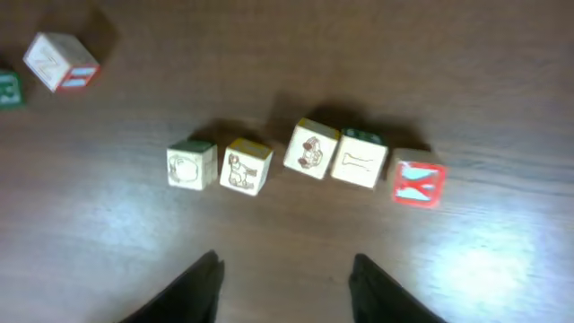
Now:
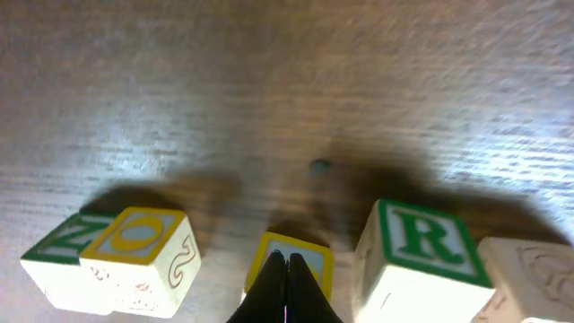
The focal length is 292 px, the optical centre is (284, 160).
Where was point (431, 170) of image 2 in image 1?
[369, 112]
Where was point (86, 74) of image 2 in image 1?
[215, 63]
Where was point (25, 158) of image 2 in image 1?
[164, 107]
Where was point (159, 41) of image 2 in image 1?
[253, 50]
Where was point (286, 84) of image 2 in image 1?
[306, 70]
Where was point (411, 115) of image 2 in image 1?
[358, 85]
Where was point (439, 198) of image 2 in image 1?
[373, 127]
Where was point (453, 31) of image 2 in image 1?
[371, 51]
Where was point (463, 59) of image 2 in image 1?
[376, 61]
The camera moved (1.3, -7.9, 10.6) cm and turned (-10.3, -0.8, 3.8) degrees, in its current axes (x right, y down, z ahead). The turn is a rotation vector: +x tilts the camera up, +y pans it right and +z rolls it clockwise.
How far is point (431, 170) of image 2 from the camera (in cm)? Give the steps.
Match in image 1: (369, 112)
Lens distortion: small
With the camera's turn undone = (369, 112) rotated by (10.3, 0.8, -3.8) degrees = (372, 49)
Disparity in y = 49 − 170 = -121 px
Pixels from centre = 49 − 160 = -111 px
Depth = (focal length × move down − pixels from centre × move ahead) ÷ disparity = (292 × (-7.9) − (-111) × 10.6) ÷ (-121) = (-2306.8 − (-1176.6)) ÷ (-121) = -1130.2 ÷ (-121) = 9.3 cm
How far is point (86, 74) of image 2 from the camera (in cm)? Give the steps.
Match in image 1: (215, 63)
Lens distortion: small
With the camera's turn undone = (215, 63) rotated by (10.3, 0.8, -3.8) degrees = (205, 6)
Disparity in x = 205 − 86 = 119 px
Pixels from centre = 205 − 284 = -79 px
Depth = (focal length × move right − pixels from centre × move ahead) ÷ disparity = (292 × 1.3 − (-79) × 10.6) ÷ 119 = (379.6 − (-837.4)) ÷ 119 = 1217 ÷ 119 = 10.2 cm
